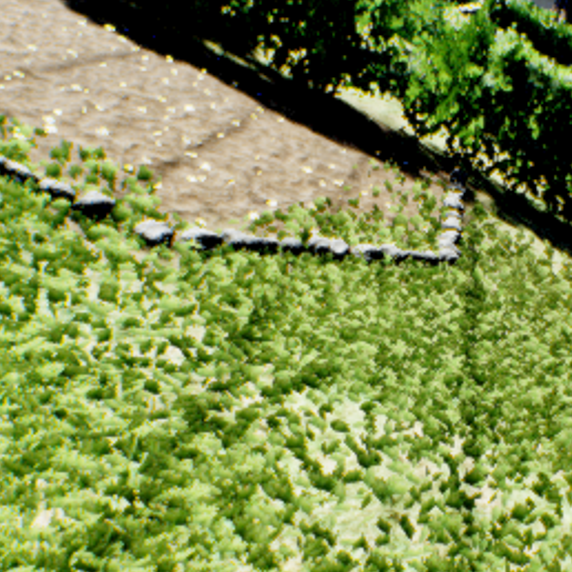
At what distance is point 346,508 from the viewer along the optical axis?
10.8 ft

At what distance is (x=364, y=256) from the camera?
5849 mm

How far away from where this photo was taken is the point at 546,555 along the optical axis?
3.38 m

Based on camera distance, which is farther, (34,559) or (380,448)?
(380,448)

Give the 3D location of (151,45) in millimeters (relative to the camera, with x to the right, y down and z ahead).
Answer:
(-1396, -2716, 9042)

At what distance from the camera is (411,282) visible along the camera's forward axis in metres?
5.76

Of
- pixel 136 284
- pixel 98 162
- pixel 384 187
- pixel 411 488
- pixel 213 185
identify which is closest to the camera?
pixel 411 488

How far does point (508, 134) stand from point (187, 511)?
28.4ft

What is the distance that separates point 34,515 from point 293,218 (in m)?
3.79

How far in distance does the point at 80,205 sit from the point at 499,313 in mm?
3270

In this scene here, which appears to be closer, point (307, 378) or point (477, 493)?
point (477, 493)

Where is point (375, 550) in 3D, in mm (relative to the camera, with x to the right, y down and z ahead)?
(412, 1197, 3091)

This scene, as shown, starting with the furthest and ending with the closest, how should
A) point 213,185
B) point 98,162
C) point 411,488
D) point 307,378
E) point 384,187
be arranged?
1. point 384,187
2. point 213,185
3. point 98,162
4. point 307,378
5. point 411,488

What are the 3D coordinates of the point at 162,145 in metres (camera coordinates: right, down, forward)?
(-0.94, -1.15, 6.49)

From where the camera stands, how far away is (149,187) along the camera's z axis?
549 centimetres

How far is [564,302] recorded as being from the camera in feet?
22.0

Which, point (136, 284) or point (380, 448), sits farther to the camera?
point (136, 284)

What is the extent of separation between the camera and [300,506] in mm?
3219

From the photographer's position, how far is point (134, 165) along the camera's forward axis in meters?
5.91

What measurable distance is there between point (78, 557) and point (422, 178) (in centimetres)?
699

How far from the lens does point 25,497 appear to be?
280 cm

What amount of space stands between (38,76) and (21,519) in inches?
191

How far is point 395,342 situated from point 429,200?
3.46 metres
